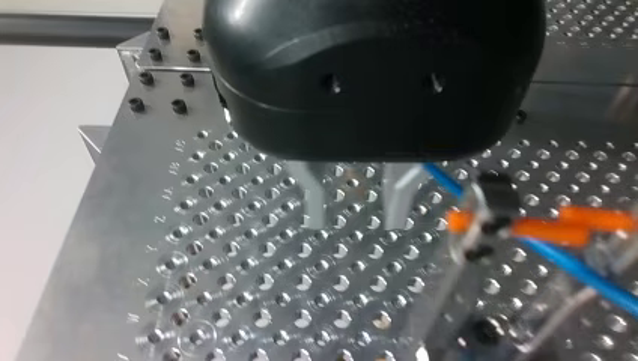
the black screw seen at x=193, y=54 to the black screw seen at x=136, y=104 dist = 67 mm.
